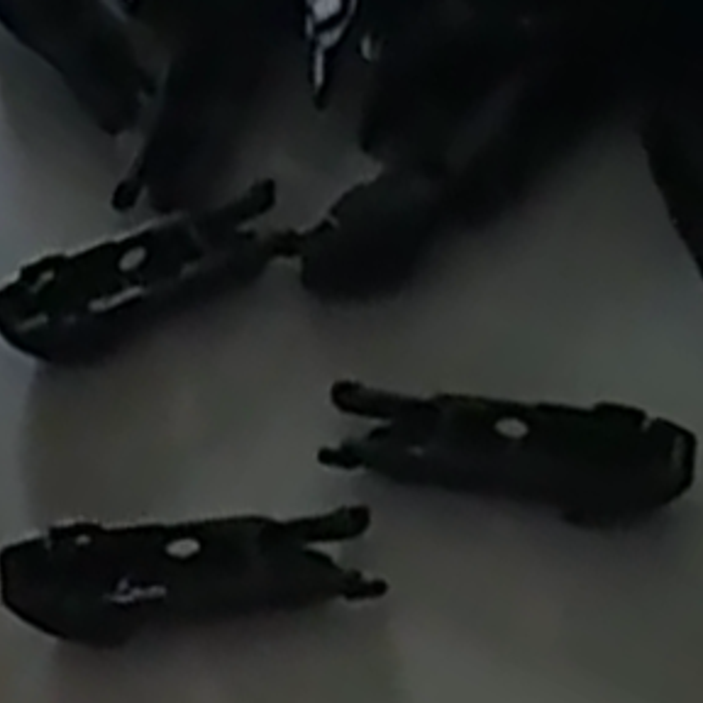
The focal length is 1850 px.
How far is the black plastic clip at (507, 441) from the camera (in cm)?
37.8
